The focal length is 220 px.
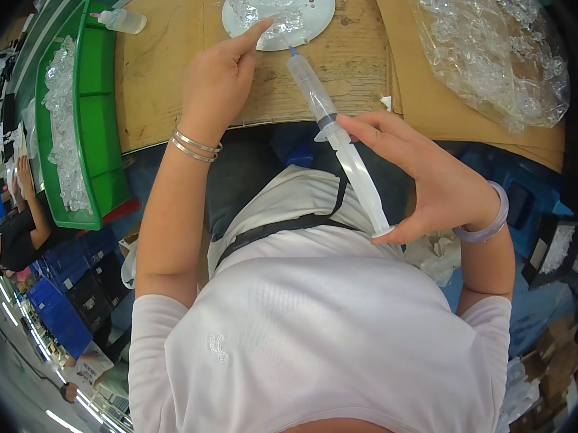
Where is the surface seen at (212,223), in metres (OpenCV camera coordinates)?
(-0.169, 0.015, 0.476)

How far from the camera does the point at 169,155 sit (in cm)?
19.0

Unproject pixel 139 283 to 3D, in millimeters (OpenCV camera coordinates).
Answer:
(-182, 81, 217)

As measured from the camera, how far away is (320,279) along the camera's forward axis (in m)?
0.170

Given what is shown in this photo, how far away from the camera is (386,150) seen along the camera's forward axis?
0.481 ft

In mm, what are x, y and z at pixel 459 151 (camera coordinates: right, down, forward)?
(747, -287, 732)

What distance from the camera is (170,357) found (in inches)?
5.12

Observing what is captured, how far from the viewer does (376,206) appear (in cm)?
17.2

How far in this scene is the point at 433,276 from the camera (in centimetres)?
72.1

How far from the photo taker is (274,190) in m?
0.332

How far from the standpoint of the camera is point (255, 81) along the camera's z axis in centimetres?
21.8

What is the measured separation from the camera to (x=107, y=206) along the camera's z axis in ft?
0.846

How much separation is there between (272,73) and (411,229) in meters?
0.214
